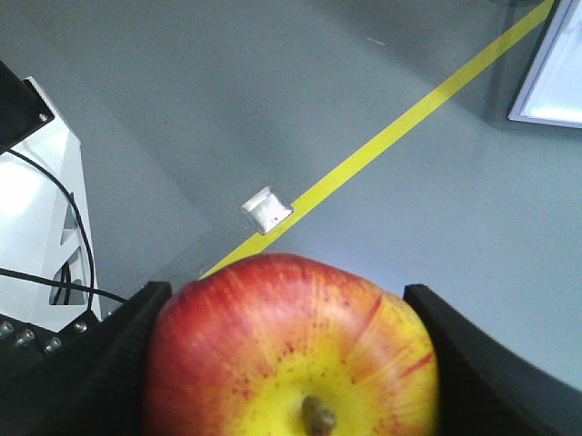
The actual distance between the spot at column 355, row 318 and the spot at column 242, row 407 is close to 29 millimetres.
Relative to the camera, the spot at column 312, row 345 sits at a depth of 93 millimetres.
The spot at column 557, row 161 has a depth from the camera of 1189 millimetres.
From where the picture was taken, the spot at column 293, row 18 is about 1665 millimetres away.
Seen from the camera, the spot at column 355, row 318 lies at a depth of 97 millimetres.
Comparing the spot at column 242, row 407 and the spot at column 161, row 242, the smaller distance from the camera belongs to the spot at column 242, row 407.
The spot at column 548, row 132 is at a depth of 1237 millimetres.
